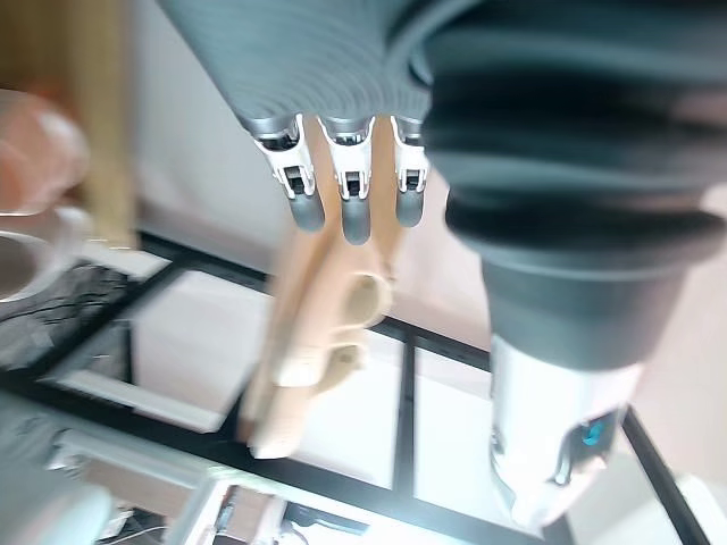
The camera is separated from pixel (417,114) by 69 millimeters.
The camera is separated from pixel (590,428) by 64 millimeters.
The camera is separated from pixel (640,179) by 44 millimeters.
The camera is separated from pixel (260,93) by 77 millimeters.
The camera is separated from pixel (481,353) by 557 millimeters.
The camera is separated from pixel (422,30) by 48 millimeters.
